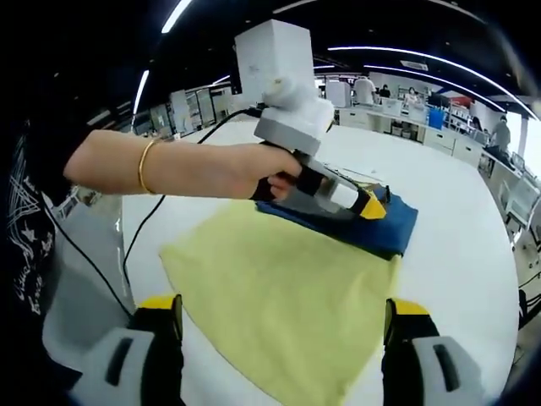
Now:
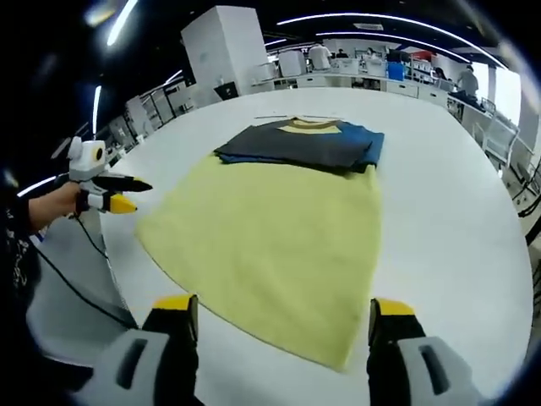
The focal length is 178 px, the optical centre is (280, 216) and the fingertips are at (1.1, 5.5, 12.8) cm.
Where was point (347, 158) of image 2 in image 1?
[378, 241]
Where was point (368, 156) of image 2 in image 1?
[399, 240]
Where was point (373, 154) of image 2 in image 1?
[403, 238]
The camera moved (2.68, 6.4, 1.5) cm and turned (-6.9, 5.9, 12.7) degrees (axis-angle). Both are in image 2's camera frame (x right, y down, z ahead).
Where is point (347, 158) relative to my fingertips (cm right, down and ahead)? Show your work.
Match in image 1: (378, 241)
Lens distortion: too large to triangulate
Depth ≈ 24.4 cm
Right of the camera ≈ 10.0 cm
Down from the camera ≈ -8.6 cm
From the fingertips = (right, down, depth) − fingertips = (10.0, -8.6, 24.4) − (1.1, 5.5, 12.8) = (8.9, -14.1, 11.6) cm
Between the fingers? no
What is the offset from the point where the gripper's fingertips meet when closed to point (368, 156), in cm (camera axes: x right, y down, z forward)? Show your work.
Match in image 1: (399, 240)
Lens distortion: too large to triangulate
Depth ≈ 23.3 cm
Right of the camera ≈ 13.3 cm
Down from the camera ≈ -9.0 cm
From the fingertips = (right, down, depth) − fingertips = (13.3, -9.0, 23.3) − (1.1, 5.5, 12.8) = (12.2, -14.5, 10.5) cm
Between the fingers? no
